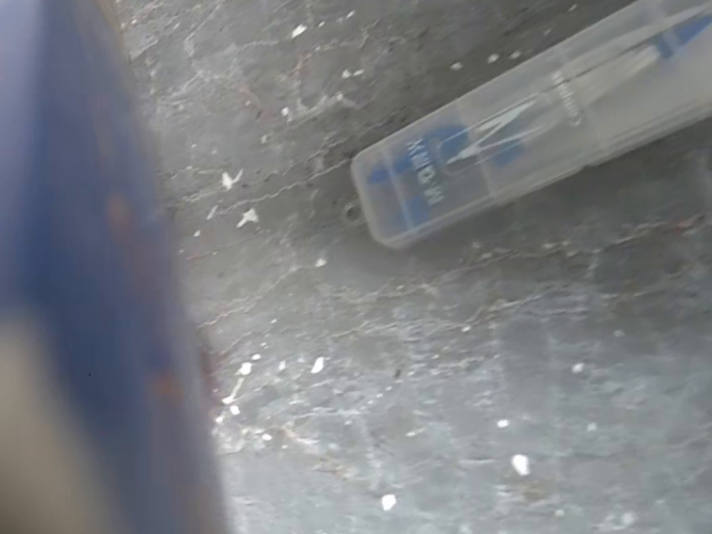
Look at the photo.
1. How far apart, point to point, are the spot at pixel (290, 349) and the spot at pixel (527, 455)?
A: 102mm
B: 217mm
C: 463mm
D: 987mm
A
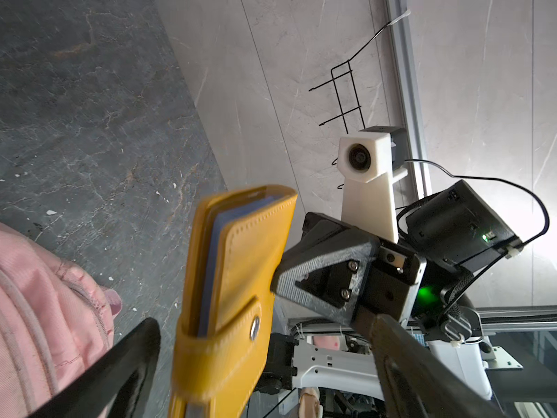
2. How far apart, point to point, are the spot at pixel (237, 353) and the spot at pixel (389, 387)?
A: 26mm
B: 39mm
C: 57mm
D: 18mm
C
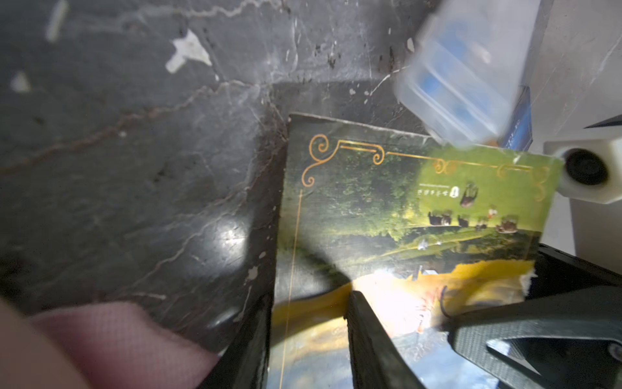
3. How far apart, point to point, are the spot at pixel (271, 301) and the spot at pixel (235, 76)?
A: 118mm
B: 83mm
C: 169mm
B
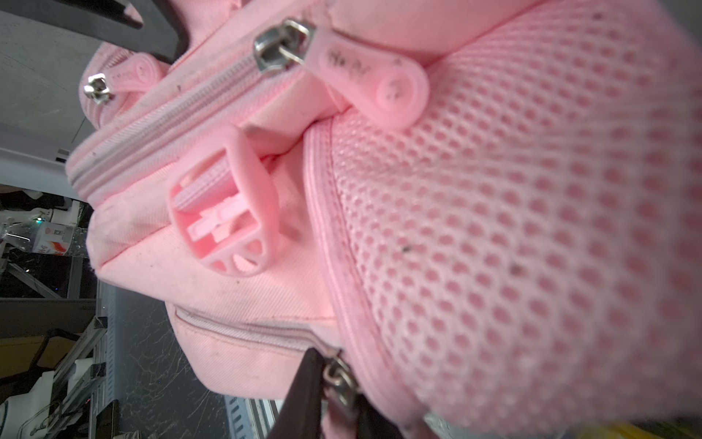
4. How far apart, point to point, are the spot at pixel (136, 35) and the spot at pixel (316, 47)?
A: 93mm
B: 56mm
A
